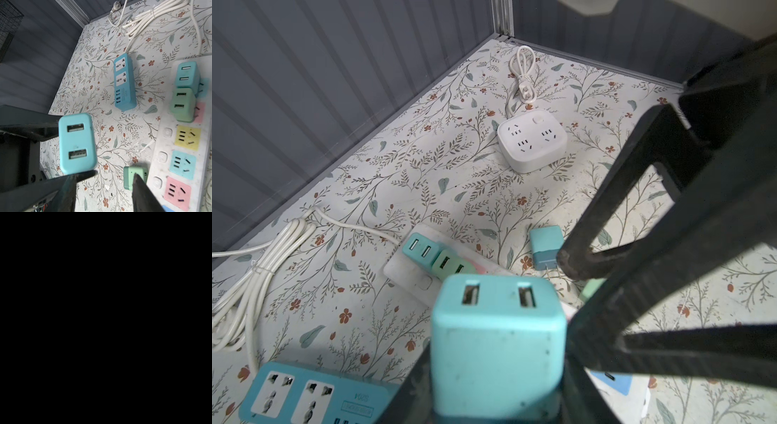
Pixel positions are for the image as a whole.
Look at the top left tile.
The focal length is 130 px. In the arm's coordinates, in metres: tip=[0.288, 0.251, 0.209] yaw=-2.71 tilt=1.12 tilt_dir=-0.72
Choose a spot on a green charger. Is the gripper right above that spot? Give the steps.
Green charger: pixel (182, 104)
Going straight down, the gripper lands at: (168, 181)
Error right in the picture: about 0.056 m
Error up in the picture: about 0.094 m
Picture right, in the arm's axes = (cos(yaw), sin(yaw)) = (cos(-2.71), sin(-2.71)) = (-0.908, -0.418)
Picture up, in the arm's axes = (-sin(yaw), cos(yaw)) = (0.418, -0.908)
Move = error right * picture right + error up * picture up = 0.056 * (-0.908, -0.418) + 0.094 * (0.418, -0.908) = (-0.012, -0.109) m
Goal = tip + move = (0.288, 0.251) + (-0.012, -0.109) = (0.276, 0.142) m
Distance to move = sqrt((-0.012)^2 + (-0.109)^2) = 0.110 m
Lined up (within 0.02 m)? 0.110 >= 0.02, so no
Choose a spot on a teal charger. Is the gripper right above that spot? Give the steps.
Teal charger: pixel (186, 75)
Going straight down, the gripper lands at: (168, 181)
Error right in the picture: about 0.073 m
Error up in the picture: about 0.136 m
Picture right, in the arm's axes = (cos(yaw), sin(yaw)) = (cos(-2.71), sin(-2.71)) = (-0.908, -0.418)
Picture up, in the arm's axes = (-sin(yaw), cos(yaw)) = (0.418, -0.908)
Move = error right * picture right + error up * picture up = 0.073 * (-0.908, -0.418) + 0.136 * (0.418, -0.908) = (-0.009, -0.154) m
Goal = tip + move = (0.288, 0.251) + (-0.009, -0.154) = (0.279, 0.097) m
Distance to move = sqrt((-0.009)^2 + (-0.154)^2) = 0.154 m
Lined up (within 0.02 m)? 0.154 >= 0.02, so no
